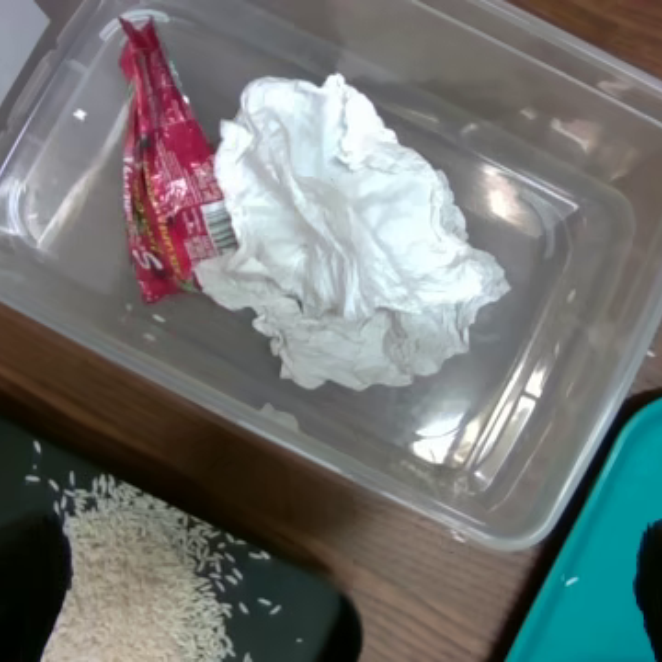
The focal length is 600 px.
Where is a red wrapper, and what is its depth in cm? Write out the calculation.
Position in the image: (179, 221)
Endpoints: (125, 163), (207, 142)
Size in the image = √((207 − 125)² + (163 − 142)²) = 85 px
True size ≈ 4.2 cm
Distance = focal length × true size / size in the image = 600 × 4.2 / 85 = 29.6 cm
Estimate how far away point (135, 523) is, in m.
0.306
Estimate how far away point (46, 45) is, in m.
0.313
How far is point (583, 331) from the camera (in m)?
0.321
